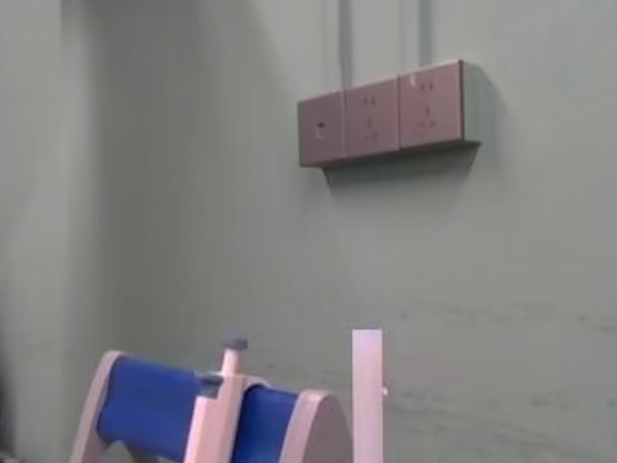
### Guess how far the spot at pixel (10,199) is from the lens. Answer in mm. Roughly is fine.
~1780 mm.

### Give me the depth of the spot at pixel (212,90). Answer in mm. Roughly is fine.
~1191 mm.

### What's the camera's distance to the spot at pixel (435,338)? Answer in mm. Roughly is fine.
~859 mm.

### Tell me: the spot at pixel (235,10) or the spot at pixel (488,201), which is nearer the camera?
The spot at pixel (488,201).

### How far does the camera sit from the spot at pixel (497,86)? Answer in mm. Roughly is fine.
~808 mm.

